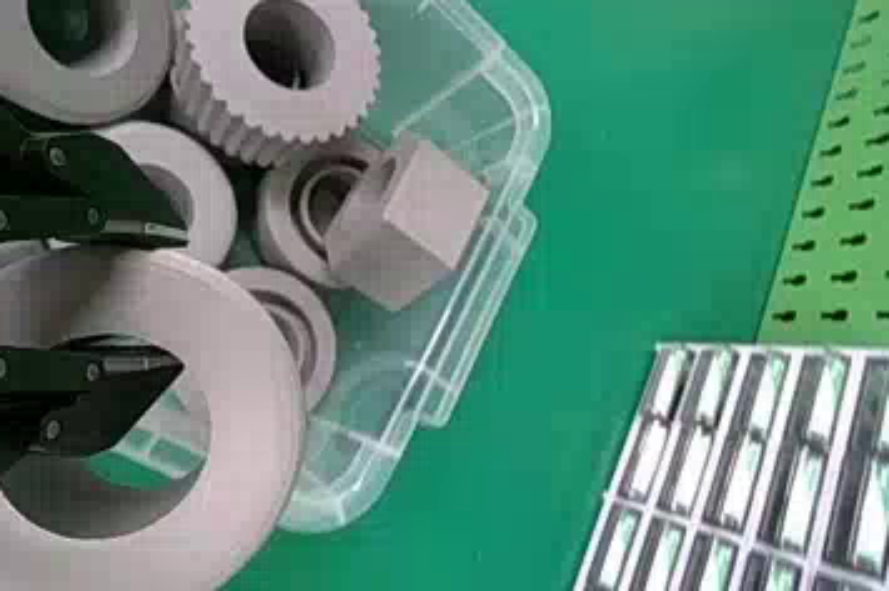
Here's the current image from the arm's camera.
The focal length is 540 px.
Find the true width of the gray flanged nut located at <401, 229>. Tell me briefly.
Looks like 85mm.
